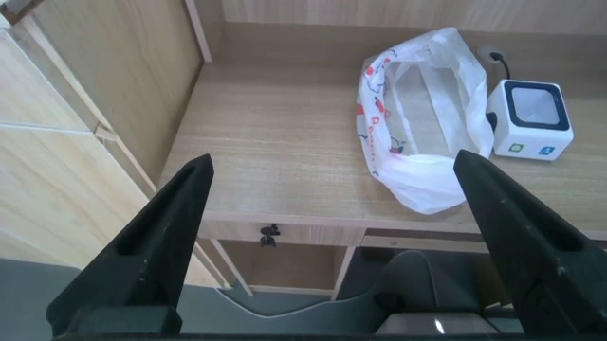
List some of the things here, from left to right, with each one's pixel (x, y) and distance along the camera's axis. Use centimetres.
1. wooden cabinet: [102, 102]; 37.7 cm
2. white plastic bag: [422, 100]; 55.8 cm
3. white cube speaker: [533, 122]; 46.2 cm

